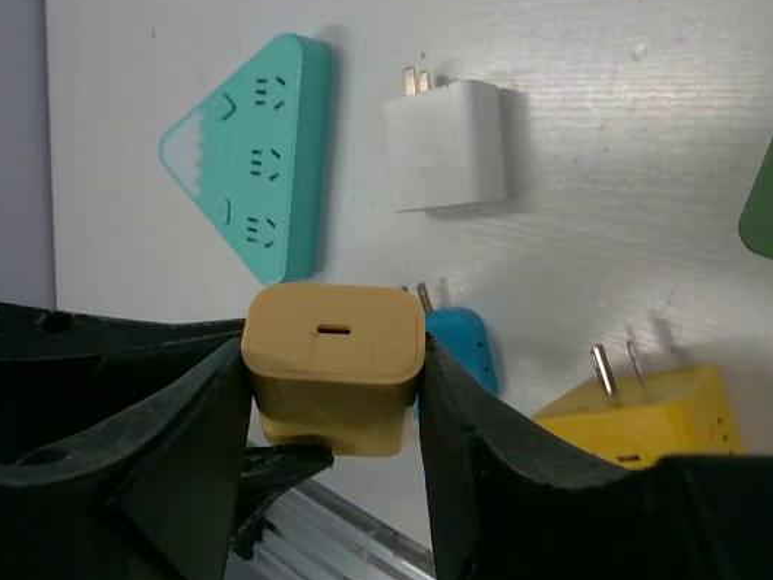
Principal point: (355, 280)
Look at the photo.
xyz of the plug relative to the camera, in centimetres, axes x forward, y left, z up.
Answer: (13.0, 0.5, -1.7)
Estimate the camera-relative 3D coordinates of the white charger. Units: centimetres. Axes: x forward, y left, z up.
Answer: (26.6, -4.2, 6.1)
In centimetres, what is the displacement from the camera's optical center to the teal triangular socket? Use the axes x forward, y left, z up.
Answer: (35.2, 6.0, 7.7)
